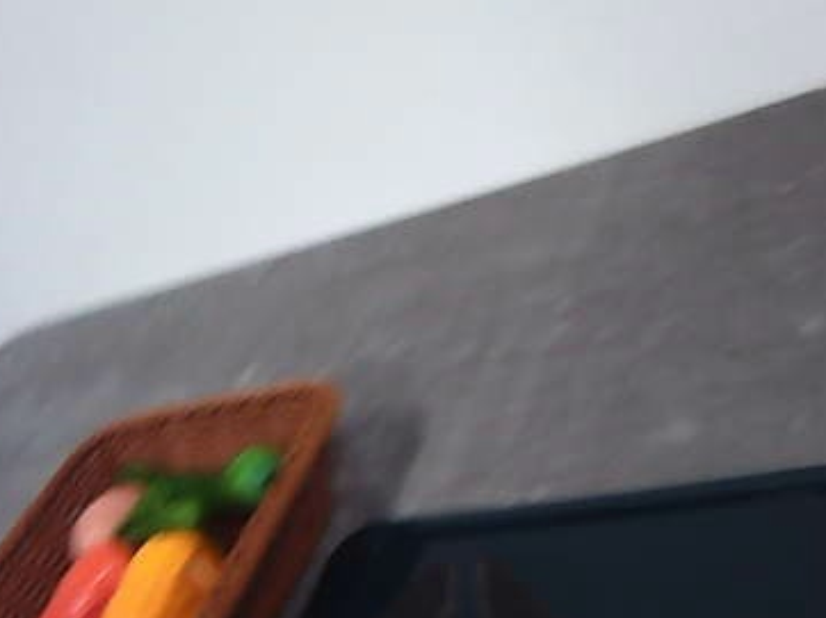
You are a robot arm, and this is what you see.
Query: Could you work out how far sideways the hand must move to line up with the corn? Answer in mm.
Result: 133 to the left
